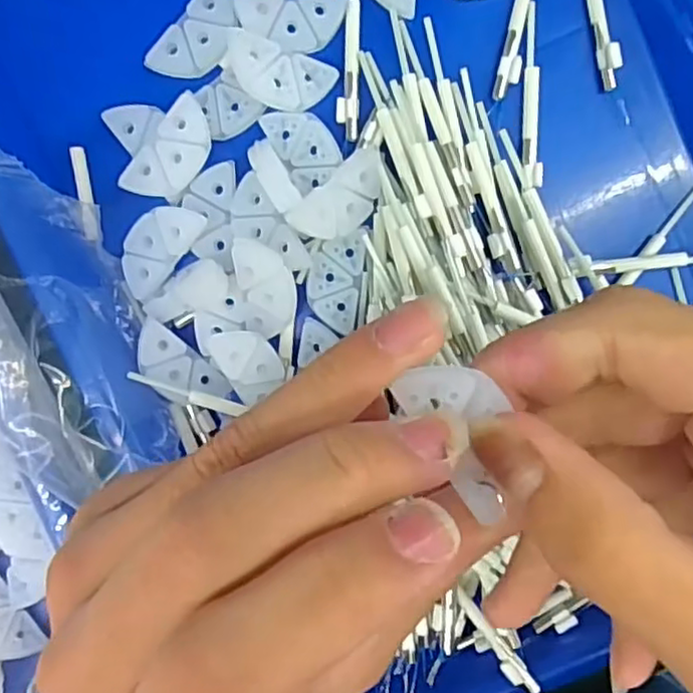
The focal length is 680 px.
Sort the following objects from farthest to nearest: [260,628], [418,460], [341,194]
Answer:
[341,194] → [418,460] → [260,628]

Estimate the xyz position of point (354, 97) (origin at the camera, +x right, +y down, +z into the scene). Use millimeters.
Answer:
(3, -89, 242)

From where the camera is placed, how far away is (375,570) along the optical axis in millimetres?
104

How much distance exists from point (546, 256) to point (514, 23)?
0.083m

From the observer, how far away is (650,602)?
4.55 inches

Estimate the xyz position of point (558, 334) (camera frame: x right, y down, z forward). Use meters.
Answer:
(0.044, -0.002, 0.139)

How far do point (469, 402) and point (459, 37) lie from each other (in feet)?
0.525

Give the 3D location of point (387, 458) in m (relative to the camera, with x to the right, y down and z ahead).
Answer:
(0.007, 0.020, 0.121)

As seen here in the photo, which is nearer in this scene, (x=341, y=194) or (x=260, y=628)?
(x=260, y=628)

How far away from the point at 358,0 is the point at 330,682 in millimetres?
216

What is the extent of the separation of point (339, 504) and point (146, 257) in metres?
0.157

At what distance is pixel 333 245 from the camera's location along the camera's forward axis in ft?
0.804

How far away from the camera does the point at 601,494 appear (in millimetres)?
122

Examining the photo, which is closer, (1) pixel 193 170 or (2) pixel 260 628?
(2) pixel 260 628

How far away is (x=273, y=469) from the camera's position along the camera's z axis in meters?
0.117

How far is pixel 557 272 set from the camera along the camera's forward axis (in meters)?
0.239

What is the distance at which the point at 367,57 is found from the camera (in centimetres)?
24.0

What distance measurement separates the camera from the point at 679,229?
252 mm

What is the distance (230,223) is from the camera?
24.5cm

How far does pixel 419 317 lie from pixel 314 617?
0.207ft

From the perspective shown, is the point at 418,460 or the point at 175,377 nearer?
the point at 418,460

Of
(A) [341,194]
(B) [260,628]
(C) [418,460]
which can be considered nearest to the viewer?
(B) [260,628]

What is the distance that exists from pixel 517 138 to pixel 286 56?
3.42 inches
